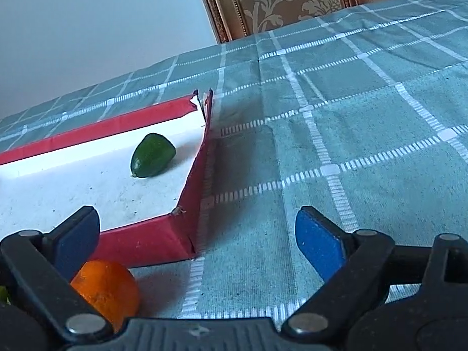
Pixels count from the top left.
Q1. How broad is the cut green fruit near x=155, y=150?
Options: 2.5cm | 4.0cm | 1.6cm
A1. 4.0cm

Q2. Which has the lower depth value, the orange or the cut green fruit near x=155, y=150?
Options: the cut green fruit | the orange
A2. the orange

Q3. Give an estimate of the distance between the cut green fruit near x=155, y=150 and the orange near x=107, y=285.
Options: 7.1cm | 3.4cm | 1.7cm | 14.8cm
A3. 14.8cm

